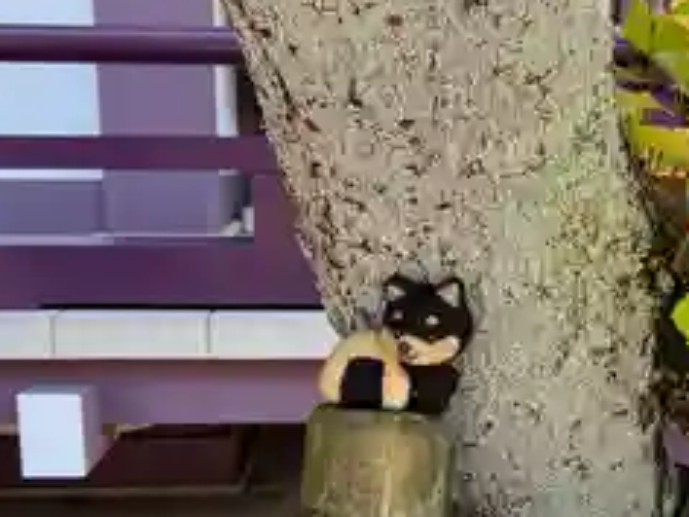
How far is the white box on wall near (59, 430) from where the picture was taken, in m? It's about 3.090 meters away.
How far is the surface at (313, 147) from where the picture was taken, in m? It's about 1.358 meters away.
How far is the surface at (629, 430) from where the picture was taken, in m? It's about 1.458 meters away.
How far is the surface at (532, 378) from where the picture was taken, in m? It's about 1.408 meters away.
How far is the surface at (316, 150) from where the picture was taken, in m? It's about 1.358 meters away.
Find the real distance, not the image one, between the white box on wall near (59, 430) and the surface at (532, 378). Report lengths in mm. It comes to 1786 millimeters.
